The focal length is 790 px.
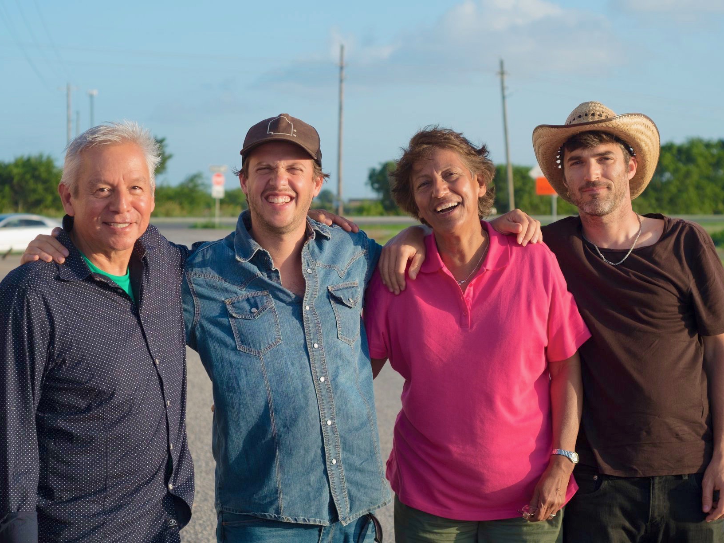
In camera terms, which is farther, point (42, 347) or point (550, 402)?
point (550, 402)

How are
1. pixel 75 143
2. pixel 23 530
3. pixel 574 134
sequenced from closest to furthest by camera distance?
pixel 23 530
pixel 75 143
pixel 574 134

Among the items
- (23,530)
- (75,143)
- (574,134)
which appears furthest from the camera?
(574,134)

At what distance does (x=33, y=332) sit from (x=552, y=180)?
8.41 ft

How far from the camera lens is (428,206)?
3.35 metres

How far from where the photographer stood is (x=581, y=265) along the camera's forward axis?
10.8ft

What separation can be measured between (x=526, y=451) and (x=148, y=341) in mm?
1525

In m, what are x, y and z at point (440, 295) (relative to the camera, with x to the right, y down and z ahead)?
(0.33, 0.10, 3.27)

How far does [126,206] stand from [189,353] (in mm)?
7190

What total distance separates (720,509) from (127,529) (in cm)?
223

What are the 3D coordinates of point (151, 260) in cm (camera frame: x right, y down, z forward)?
(-81, -4, 301)

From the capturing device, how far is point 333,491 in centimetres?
304

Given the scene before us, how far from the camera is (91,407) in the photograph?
2622 millimetres

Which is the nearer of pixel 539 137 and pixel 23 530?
pixel 23 530

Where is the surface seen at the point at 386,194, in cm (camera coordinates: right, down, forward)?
(171, -544, 5555)

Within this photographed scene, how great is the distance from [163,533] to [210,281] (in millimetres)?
976

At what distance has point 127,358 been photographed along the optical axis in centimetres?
269

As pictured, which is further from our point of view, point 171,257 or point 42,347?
point 171,257

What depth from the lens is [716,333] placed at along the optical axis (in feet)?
10.4

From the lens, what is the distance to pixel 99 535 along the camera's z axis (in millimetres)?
2624

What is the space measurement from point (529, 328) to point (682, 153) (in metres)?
59.4

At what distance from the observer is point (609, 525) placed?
312cm

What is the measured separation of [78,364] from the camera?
2.60 m
